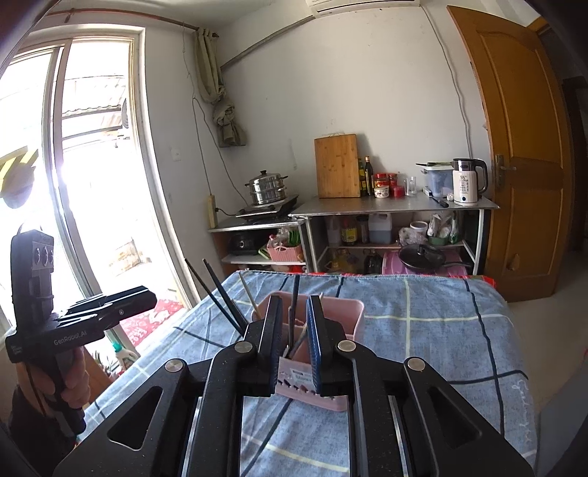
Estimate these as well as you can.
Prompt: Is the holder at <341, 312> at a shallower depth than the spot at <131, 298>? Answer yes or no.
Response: no

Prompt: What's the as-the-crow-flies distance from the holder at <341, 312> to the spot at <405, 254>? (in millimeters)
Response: approx. 1129 mm

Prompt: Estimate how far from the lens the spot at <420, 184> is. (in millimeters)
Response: approx. 1331 mm

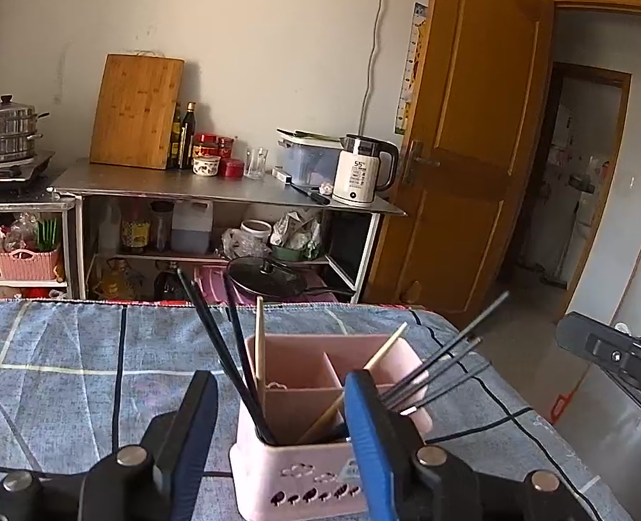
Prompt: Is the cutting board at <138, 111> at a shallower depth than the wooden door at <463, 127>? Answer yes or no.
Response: yes

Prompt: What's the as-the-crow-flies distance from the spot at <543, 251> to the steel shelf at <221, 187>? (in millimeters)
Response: approx. 3450 mm

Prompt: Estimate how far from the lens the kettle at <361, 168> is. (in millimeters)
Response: approx. 1321 mm

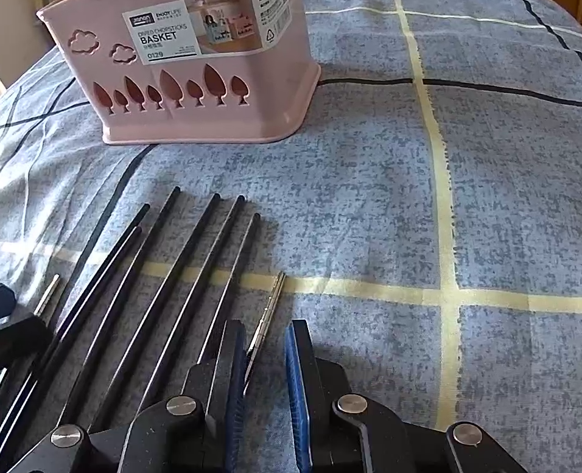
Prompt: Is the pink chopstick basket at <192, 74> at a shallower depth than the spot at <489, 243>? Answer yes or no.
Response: no

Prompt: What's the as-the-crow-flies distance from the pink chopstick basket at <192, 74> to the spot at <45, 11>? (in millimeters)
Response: approx. 105 mm

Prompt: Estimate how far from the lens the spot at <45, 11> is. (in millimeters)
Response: approx. 156 mm

